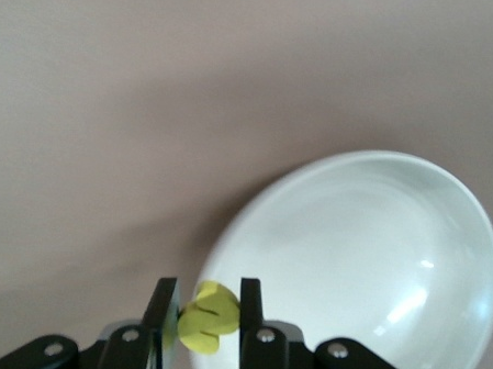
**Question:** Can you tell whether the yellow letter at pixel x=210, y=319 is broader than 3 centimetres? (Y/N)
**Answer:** N

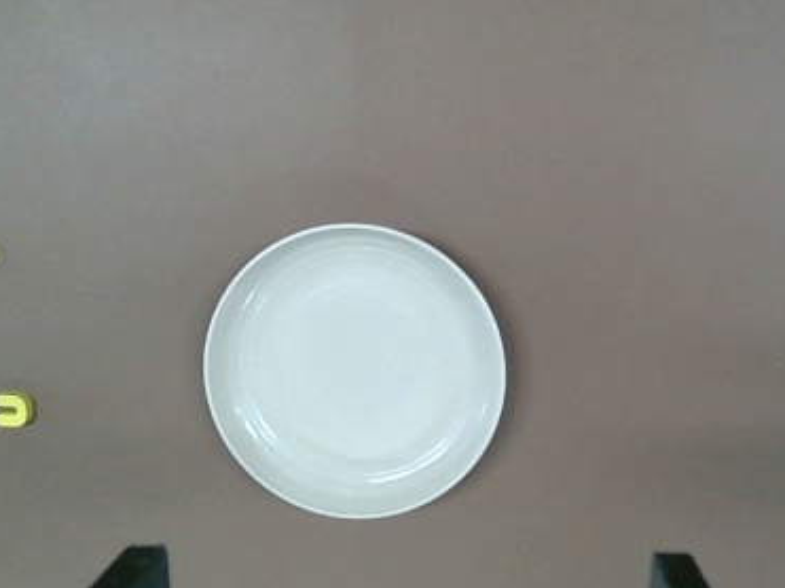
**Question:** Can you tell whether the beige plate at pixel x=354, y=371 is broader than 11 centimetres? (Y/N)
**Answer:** Y

